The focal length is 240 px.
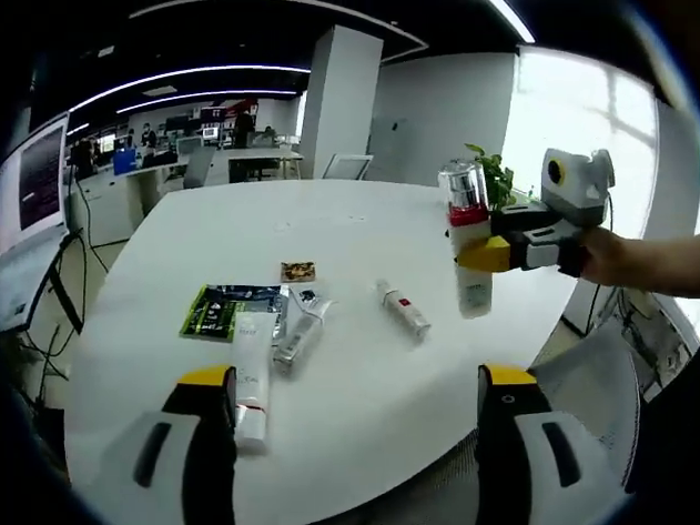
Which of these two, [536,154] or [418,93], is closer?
[536,154]

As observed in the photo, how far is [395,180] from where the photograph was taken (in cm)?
343.7

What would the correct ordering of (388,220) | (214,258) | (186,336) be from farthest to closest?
(388,220), (214,258), (186,336)

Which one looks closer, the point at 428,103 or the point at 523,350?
the point at 523,350

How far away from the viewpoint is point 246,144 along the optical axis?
3059 millimetres

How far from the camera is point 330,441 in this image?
0.602 ft

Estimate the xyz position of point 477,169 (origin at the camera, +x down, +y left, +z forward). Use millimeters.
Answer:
(-78, -106, 163)

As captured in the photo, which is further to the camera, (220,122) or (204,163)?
(220,122)

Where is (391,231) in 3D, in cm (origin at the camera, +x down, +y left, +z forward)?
(-9.0, -11.9, 66.7)

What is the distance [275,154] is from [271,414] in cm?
271.5

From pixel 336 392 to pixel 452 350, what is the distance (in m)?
0.181

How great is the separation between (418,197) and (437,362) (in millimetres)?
1033

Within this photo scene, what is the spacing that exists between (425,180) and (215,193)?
2779 millimetres

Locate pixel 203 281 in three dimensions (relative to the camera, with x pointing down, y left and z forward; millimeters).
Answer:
(34, 265, 364)

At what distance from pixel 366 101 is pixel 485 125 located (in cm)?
155.2

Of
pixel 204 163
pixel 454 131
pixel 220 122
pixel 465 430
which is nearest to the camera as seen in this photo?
pixel 465 430

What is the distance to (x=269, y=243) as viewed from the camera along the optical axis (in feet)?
1.687

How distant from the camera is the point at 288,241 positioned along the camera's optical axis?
536 mm

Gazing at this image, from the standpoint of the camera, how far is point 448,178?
172 millimetres

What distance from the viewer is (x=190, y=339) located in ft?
0.840

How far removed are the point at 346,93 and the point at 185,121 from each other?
3.892 m

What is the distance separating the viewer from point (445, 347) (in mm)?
310

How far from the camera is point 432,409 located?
22.3cm
